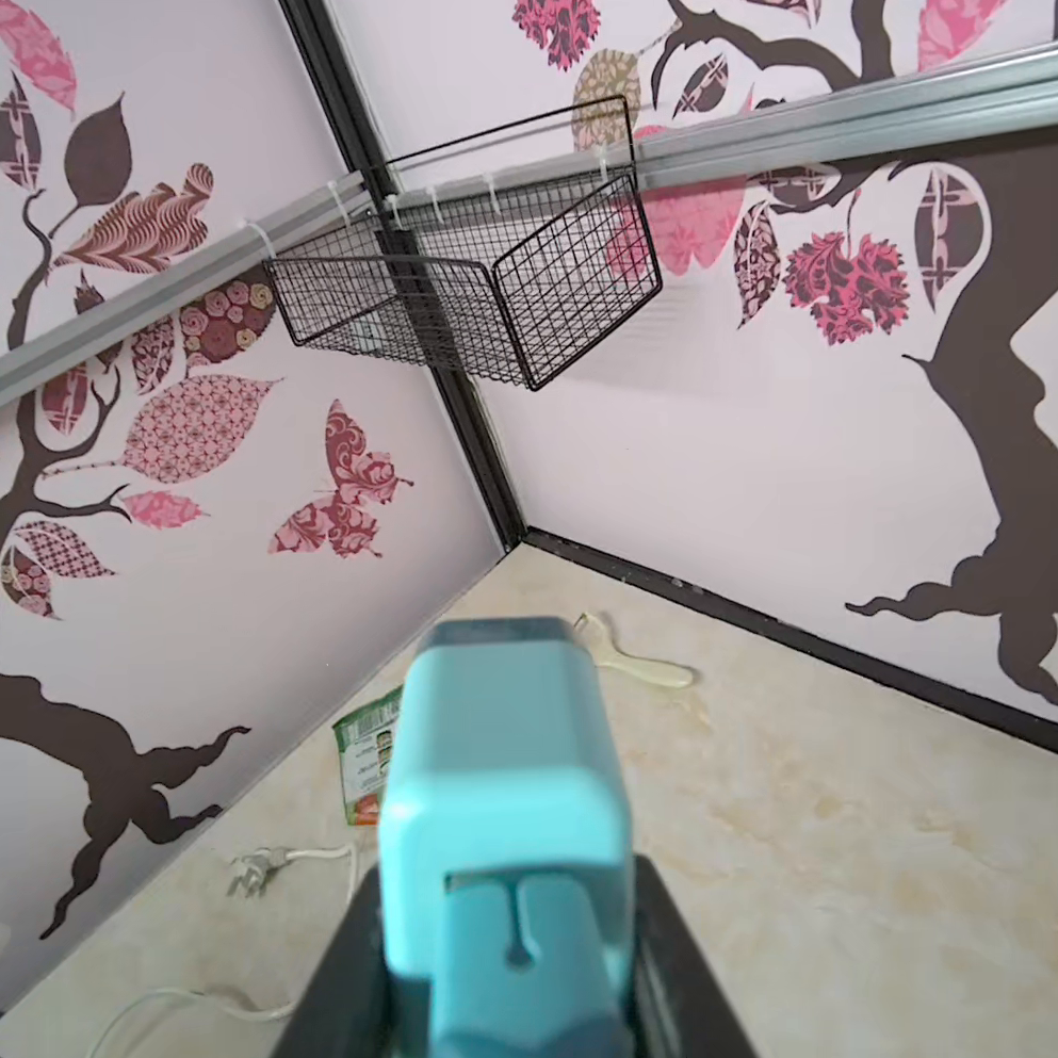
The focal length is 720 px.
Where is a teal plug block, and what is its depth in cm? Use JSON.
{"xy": [507, 815], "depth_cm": 7.3}
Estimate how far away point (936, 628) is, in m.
0.581
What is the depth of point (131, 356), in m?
0.676
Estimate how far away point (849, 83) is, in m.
0.417
